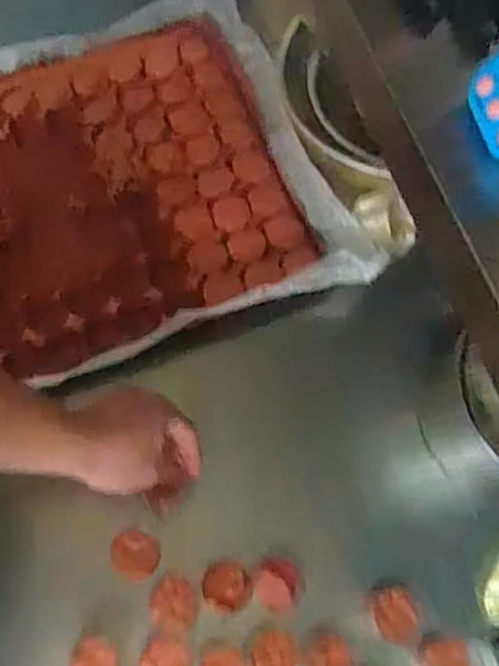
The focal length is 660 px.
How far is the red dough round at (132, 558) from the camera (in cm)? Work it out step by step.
Edge pixels: (110, 554), (160, 554)
Physical size ~ 4.6 cm
Size in pixels = 160 - 110 = 50 px
Depth = focal length * physical size / size in pixels = 660 * 4.6 / 50 = 60.7 cm
